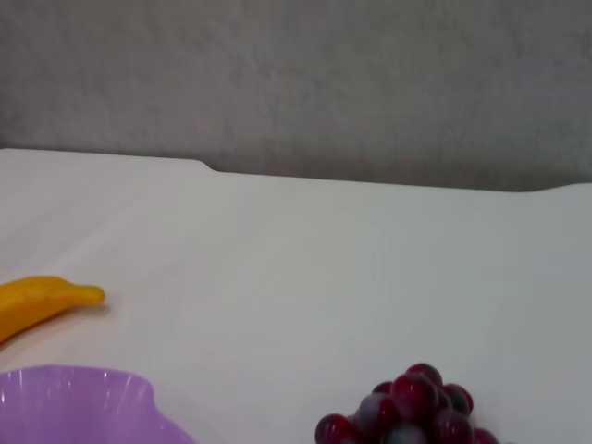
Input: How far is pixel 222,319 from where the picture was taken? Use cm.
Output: 37.8 cm
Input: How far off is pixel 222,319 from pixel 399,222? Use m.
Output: 0.157 m
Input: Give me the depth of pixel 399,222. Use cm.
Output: 43.8 cm
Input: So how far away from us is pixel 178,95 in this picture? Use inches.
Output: 24.0 in
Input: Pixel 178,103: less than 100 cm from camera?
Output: yes
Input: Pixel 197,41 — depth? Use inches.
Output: 22.0 in
